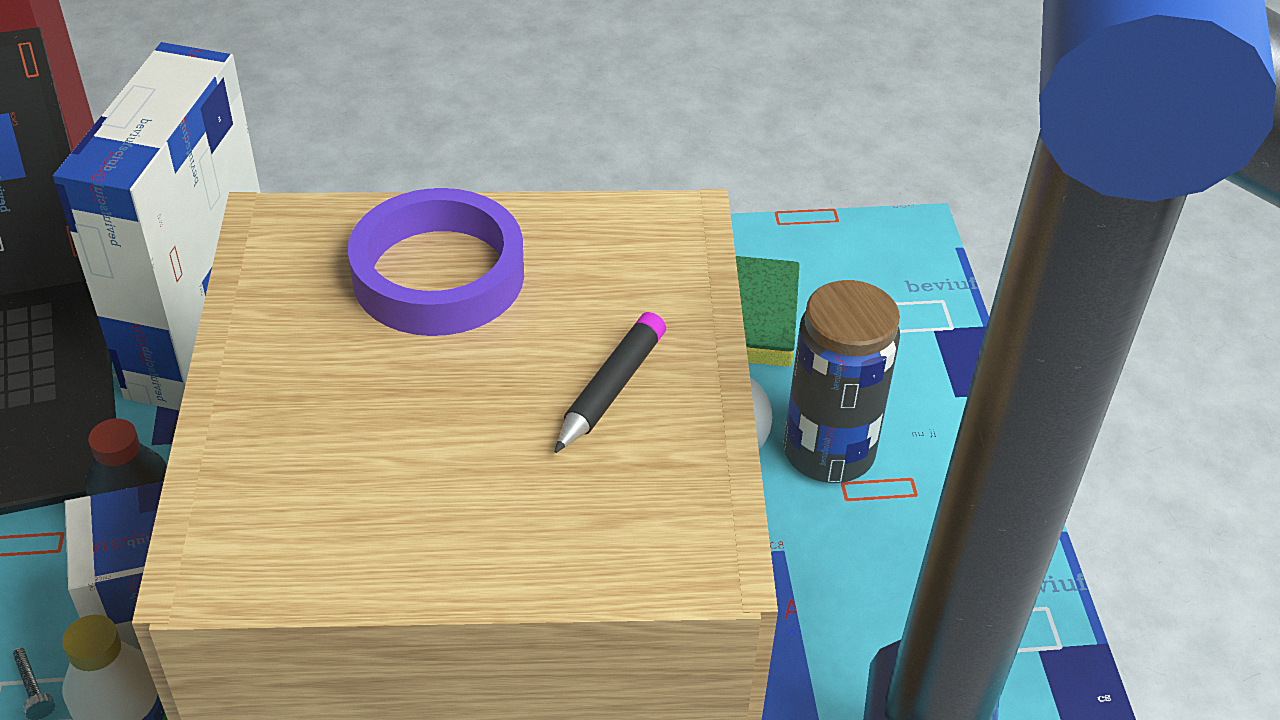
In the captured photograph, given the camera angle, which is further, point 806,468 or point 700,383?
point 806,468

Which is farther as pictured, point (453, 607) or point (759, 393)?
point (759, 393)

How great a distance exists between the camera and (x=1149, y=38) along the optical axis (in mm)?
520

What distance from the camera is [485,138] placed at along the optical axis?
2.43m

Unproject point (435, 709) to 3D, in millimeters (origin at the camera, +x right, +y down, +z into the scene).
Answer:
(-102, 174, 773)

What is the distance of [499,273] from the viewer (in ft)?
2.79

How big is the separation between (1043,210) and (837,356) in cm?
47.7

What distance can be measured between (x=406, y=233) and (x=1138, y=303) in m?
0.44

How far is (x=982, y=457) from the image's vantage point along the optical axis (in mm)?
711

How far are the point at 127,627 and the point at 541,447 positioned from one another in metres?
0.33

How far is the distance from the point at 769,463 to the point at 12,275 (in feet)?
2.10

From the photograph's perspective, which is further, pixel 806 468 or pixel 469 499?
pixel 806 468

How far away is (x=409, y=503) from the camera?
770 mm

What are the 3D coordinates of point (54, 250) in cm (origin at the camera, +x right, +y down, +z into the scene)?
(-48.4, -9.0, 128.1)

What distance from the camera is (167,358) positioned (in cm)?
117.3

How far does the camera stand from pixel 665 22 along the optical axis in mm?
2660

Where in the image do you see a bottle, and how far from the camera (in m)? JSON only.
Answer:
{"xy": [107, 675], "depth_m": 0.895}

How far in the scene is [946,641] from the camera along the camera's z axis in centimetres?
80.7
